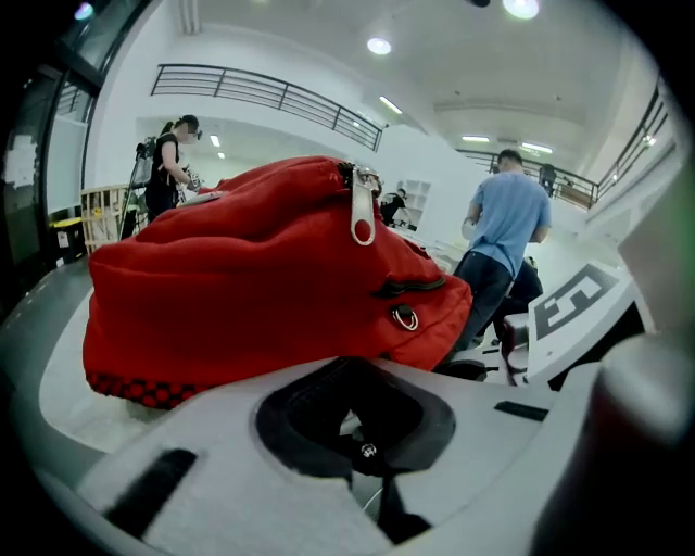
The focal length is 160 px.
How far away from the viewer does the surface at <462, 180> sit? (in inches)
Approximately 106.2 in.
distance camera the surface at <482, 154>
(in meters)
The camera is 3.204 m from the surface at <482, 154>.
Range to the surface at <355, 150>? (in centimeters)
Maybe 392.6 cm.
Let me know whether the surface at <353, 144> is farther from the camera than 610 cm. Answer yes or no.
No
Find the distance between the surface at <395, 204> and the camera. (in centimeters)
312.0 cm, roughly.
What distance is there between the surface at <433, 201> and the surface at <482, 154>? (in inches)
105.1 in
